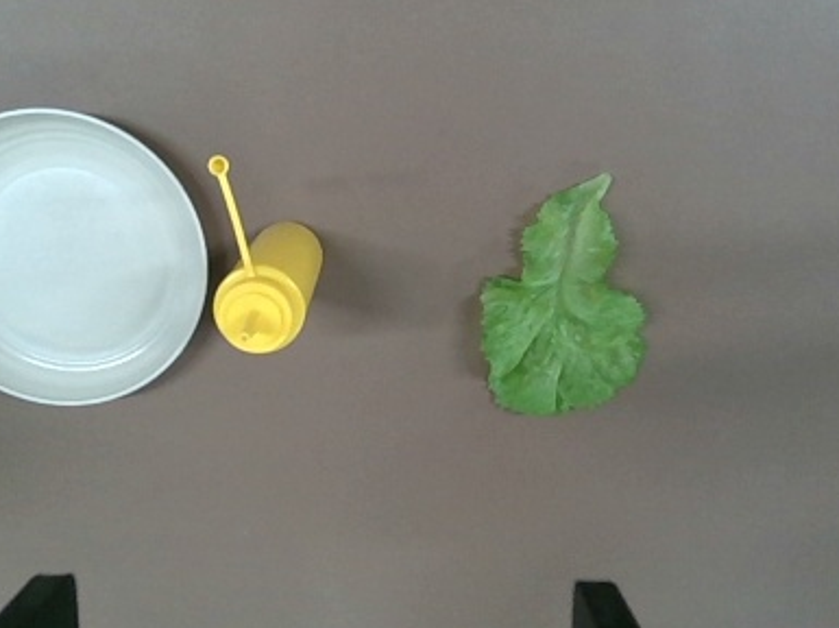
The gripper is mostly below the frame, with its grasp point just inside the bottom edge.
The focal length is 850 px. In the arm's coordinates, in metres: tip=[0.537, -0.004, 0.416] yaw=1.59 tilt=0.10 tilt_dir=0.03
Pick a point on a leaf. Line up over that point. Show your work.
Leaf: at (561, 332)
Where the gripper would land: (365, 246)
Gap right in the image ~ 0.132 m
Gap up in the image ~ -0.059 m
Image right, in the arm's axes = (cos(yaw), sin(yaw)) = (cos(1.59), sin(1.59)) = (-0.019, 1.000)
Image up, in the arm's axes = (-sin(yaw), cos(yaw)) = (-1.000, -0.019)
Move = gap right * image right + gap up * image up = 0.132 * (-0.019, 1.000) + (-0.059) * (-1.000, -0.019) = (0.056, 0.133) m
Target = tip + move = (0.537, -0.004) + (0.056, 0.133) = (0.593, 0.129) m
Distance to move = sqrt(0.056**2 + 0.133**2) = 0.144 m
Lined up before the move (within 0.02 m)? 0.144 >= 0.02, so no
